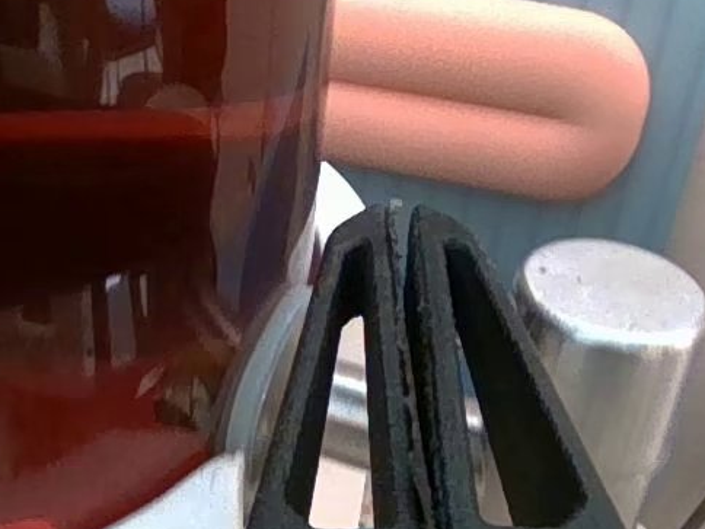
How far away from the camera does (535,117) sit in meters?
1.07

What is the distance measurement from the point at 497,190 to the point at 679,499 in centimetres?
57.3

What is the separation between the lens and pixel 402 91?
1087 millimetres

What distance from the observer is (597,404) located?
0.14 m

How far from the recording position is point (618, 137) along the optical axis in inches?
42.24

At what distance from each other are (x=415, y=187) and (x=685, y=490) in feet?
2.00

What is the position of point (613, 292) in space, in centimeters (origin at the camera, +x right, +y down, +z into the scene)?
(3.9, 0.4, 14.6)

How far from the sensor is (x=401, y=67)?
1.07 meters

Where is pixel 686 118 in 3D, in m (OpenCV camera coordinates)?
(0.372, -0.163, 1.086)

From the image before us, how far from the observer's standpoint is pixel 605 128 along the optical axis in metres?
1.06

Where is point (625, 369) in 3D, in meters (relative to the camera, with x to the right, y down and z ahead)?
(0.038, 0.015, 0.136)

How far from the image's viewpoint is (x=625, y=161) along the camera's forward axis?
1090 millimetres

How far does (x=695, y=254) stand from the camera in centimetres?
118.7

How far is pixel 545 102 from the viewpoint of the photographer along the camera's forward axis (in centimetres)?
105.8
